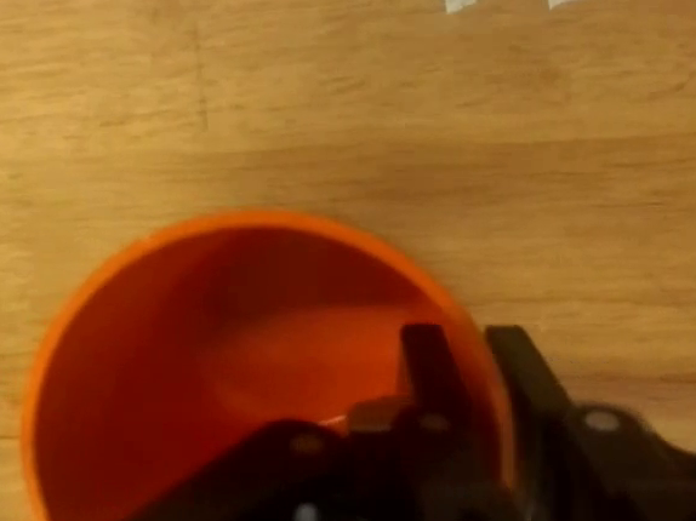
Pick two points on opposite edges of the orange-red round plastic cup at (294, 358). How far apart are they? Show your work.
True span ≈ 7.5 cm
Opposite edges: (24, 406), (476, 327)
Span in the image = √((476 - 24)² + (406 - 327)²) = 459 px
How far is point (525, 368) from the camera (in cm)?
14.9
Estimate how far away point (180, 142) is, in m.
0.214
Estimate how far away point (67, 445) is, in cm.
15.5
